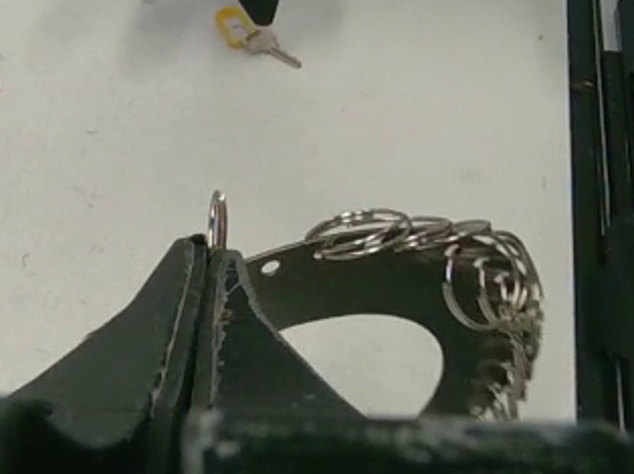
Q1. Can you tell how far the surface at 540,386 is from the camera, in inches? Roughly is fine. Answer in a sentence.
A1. Relative to the camera, the surface at 540,386 sits at a depth of 16 in.

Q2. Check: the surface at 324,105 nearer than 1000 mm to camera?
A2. Yes.

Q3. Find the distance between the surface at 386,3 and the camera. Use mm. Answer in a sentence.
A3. From the lens, the surface at 386,3 is about 601 mm away.

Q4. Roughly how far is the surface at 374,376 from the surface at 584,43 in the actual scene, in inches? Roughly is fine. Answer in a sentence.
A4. The segment joining the surface at 374,376 and the surface at 584,43 has a length of 12 in.

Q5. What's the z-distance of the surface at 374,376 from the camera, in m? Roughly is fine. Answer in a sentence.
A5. From the lens, the surface at 374,376 is about 0.42 m away.

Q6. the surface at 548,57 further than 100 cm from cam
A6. No.

